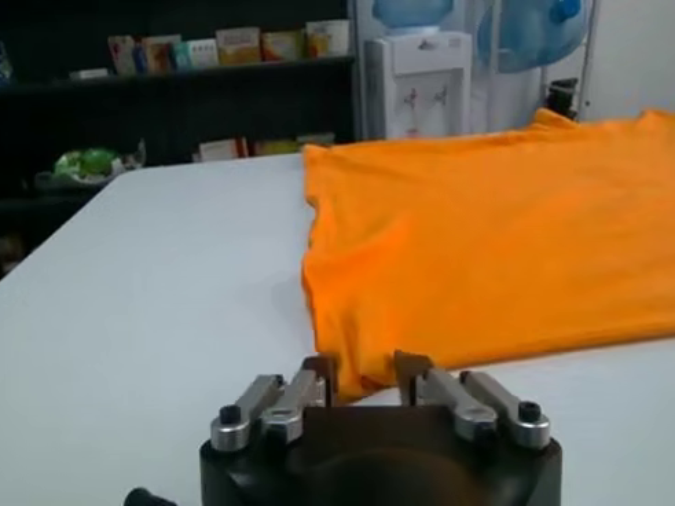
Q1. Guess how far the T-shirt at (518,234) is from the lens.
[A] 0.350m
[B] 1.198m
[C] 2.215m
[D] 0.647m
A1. [A] 0.350m

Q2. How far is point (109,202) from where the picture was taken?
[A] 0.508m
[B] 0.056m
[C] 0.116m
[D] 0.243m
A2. [A] 0.508m

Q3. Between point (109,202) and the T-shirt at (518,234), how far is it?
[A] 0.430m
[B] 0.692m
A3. [A] 0.430m

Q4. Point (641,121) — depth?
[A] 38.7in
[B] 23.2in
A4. [B] 23.2in

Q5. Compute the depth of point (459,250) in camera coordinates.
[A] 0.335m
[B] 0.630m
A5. [A] 0.335m

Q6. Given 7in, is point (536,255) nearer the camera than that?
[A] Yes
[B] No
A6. [B] No

